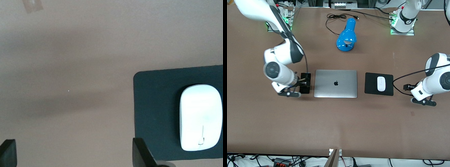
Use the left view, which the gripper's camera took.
**Hey, how wide's the mouse at column 200, row 118?
a. 3 cm
b. 6 cm**
b

